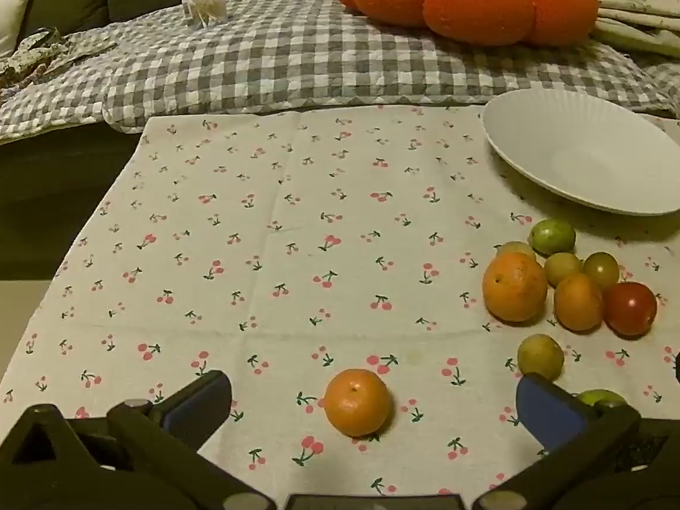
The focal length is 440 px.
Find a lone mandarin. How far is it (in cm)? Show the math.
Location: (357, 402)
Edges: (334, 377), (382, 431)
Apparent size = sqrt((382 - 334)**2 + (431 - 377)**2) = 72 px
Real size ~ 3.8 cm
Depth = focal length * real size / apparent size = 440 * 3.8 / 72 = 23.2 cm
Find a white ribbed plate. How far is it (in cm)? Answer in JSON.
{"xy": [591, 150], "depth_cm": 40.2}
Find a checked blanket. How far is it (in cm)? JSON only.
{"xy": [285, 49], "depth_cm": 46.1}
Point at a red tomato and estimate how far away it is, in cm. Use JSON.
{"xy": [630, 309], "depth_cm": 24.6}
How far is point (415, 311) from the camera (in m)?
0.280
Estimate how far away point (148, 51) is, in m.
0.482
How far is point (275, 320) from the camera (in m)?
0.277
